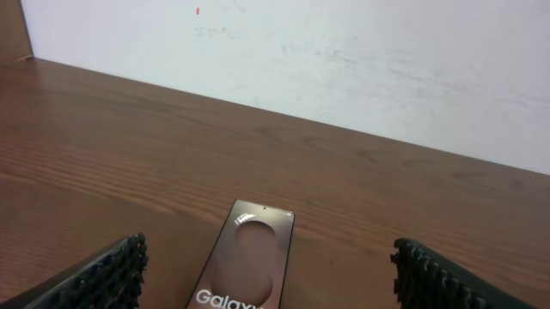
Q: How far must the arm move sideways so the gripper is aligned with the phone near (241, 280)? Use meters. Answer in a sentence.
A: To be in line with the phone near (241, 280), the fingertips should slide 0.033 m to the left.
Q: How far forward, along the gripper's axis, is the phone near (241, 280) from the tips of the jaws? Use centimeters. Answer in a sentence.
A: Looking down the gripper's axis, the fingertips are behind the phone near (241, 280) by 11.3 cm.
